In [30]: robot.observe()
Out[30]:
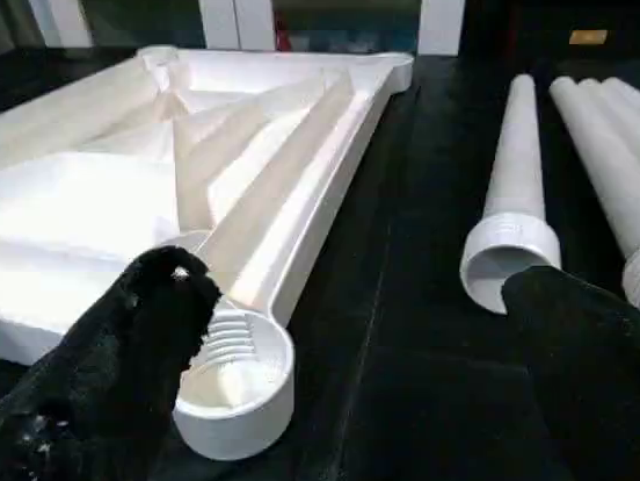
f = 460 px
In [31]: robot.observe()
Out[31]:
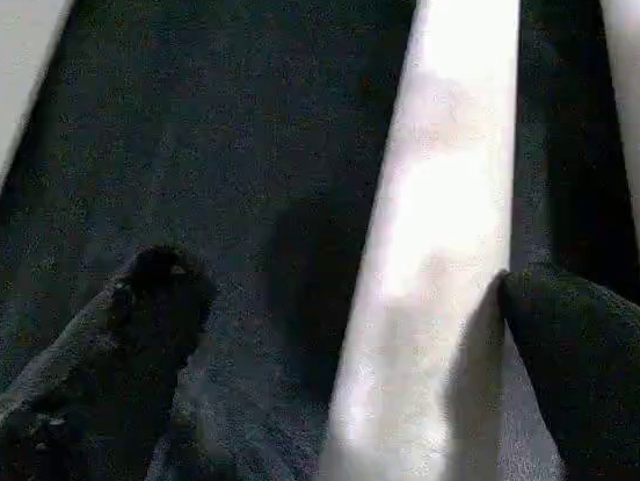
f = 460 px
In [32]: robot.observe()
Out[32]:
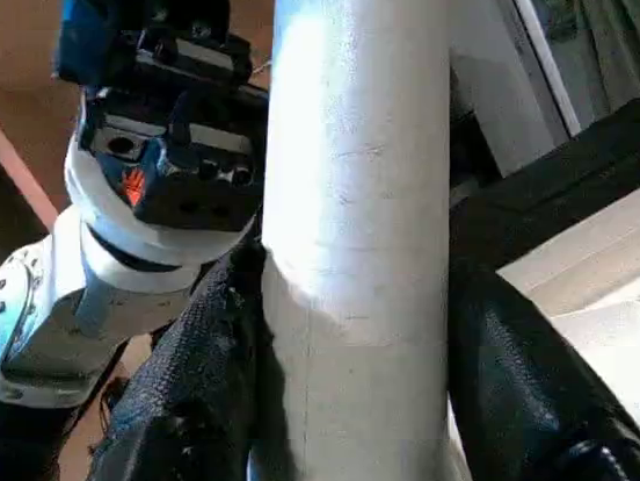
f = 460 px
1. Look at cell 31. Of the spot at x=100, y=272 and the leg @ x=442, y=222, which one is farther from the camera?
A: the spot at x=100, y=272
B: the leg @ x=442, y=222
A
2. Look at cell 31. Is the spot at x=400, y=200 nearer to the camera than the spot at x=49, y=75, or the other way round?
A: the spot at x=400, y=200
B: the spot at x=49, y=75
A
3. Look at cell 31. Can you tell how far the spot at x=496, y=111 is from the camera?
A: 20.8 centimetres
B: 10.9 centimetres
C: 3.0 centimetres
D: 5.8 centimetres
B
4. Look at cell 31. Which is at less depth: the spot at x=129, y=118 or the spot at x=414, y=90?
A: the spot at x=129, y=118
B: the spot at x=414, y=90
B
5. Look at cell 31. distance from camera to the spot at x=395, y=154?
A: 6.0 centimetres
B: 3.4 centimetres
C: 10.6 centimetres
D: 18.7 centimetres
C
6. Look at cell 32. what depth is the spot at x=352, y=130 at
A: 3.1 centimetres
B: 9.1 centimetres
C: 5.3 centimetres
B
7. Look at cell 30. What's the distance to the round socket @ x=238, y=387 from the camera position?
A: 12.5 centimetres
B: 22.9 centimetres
B
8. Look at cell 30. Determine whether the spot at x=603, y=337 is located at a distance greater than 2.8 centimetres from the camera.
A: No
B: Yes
B
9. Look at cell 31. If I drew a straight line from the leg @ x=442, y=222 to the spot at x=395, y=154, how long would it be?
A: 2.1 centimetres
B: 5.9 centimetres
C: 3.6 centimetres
A
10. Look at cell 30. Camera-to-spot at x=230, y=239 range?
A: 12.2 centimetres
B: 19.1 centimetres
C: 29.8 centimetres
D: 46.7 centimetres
C
